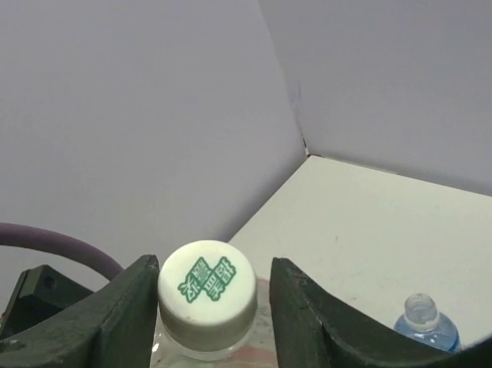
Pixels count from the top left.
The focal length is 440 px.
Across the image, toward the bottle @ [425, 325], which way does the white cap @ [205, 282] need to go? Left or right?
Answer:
Right
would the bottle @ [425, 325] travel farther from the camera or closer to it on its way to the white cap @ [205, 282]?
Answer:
Closer
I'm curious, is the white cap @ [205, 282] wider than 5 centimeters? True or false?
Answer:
False
